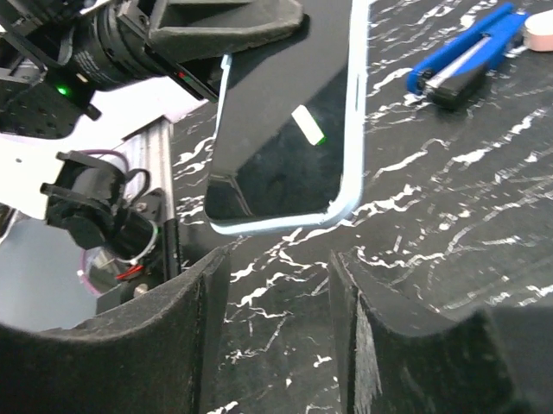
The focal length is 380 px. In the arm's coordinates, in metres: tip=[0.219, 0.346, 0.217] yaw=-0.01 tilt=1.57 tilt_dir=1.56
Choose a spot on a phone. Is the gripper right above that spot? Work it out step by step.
Phone: pixel (284, 121)
Going straight down, the gripper lands at: (390, 382)
Offset right in the image: about 0.015 m, after correcting for the viewing angle (in raw pixels, the point is left of the landing spot)
Offset up in the image: about 0.049 m
Image right, in the arm's axes = (cos(yaw), sin(yaw)) = (cos(-0.01), sin(-0.01)) = (1.000, -0.010)
Image up, in the arm's axes = (-sin(yaw), cos(yaw)) = (0.010, 1.000)
Move = offset right * image right + offset up * image up = 0.015 * (1.000, -0.010) + 0.049 * (0.010, 1.000) = (0.015, 0.049) m
New position = tip + move = (0.219, 0.346) + (0.015, 0.049) = (0.234, 0.395) m
Length of the move = sqrt(0.015^2 + 0.049^2) = 0.051 m
Lined up (within 0.02 m)? 0.051 >= 0.02, so no
